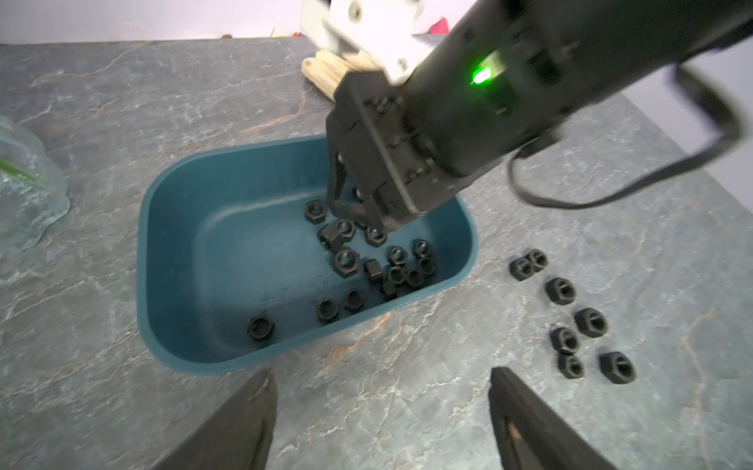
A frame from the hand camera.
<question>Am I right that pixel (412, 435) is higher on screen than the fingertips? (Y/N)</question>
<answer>N</answer>
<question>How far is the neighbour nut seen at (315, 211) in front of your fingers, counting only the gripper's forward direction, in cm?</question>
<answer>19.5 centimeters</answer>
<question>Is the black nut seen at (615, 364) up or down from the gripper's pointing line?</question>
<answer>down</answer>
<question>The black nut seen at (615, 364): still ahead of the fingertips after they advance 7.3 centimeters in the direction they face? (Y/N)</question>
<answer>Y</answer>
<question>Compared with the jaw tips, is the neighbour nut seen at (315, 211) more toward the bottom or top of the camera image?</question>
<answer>top</answer>
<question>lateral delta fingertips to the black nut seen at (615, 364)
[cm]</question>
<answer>22.1 centimeters to the right</answer>
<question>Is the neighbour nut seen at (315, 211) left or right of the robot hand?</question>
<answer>left</answer>
